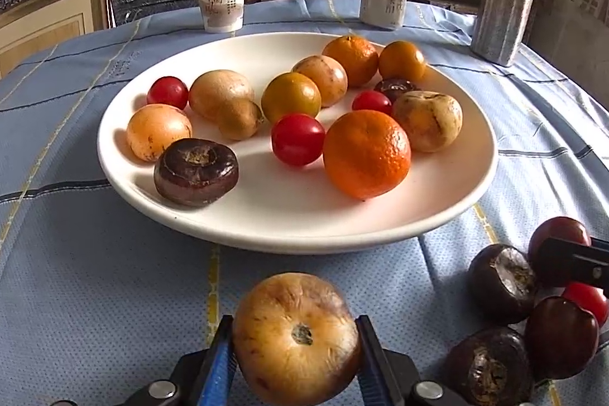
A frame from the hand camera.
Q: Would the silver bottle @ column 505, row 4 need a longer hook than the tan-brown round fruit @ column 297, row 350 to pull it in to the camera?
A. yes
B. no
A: A
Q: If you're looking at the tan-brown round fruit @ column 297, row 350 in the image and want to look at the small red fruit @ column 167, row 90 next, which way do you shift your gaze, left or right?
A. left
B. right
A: A
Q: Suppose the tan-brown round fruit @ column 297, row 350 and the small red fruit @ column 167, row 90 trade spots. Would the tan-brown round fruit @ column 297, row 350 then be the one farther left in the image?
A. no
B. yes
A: B
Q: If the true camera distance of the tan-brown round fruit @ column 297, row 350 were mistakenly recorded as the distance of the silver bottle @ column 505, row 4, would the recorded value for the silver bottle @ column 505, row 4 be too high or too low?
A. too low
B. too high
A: A
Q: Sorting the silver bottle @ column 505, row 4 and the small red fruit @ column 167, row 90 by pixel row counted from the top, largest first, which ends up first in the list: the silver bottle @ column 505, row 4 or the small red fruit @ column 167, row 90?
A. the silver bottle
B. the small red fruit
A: B
